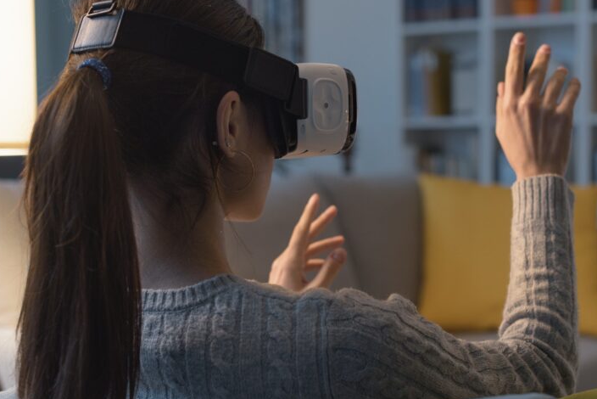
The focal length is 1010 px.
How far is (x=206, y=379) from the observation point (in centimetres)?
79

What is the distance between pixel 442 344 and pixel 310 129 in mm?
241

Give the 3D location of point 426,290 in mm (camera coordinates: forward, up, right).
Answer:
(2764, -250, 350)

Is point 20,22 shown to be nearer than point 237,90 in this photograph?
No

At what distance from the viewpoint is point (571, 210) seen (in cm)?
104

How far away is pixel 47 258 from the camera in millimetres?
746

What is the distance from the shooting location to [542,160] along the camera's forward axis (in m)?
1.03

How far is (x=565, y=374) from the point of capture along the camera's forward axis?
0.94 m

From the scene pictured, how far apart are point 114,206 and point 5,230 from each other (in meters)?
1.63

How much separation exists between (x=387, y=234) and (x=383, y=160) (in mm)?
1399

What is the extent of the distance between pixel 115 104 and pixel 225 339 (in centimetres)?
21

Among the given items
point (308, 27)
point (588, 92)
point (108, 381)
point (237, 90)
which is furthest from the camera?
point (308, 27)

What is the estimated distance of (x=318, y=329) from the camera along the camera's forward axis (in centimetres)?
75

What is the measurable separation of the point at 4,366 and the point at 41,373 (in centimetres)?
148

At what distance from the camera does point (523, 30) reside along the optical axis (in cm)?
384

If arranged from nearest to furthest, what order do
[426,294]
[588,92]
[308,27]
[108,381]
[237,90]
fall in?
[108,381]
[237,90]
[426,294]
[588,92]
[308,27]

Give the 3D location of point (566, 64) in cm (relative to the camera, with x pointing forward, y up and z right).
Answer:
(377, 51, 101)

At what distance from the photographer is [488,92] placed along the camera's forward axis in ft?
12.4

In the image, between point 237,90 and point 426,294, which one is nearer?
point 237,90

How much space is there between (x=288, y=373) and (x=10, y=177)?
2564 millimetres

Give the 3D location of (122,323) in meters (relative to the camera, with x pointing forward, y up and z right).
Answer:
(0.72, -0.09, -0.12)

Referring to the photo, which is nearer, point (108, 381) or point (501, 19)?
point (108, 381)

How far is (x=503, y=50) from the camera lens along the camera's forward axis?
3.86 meters
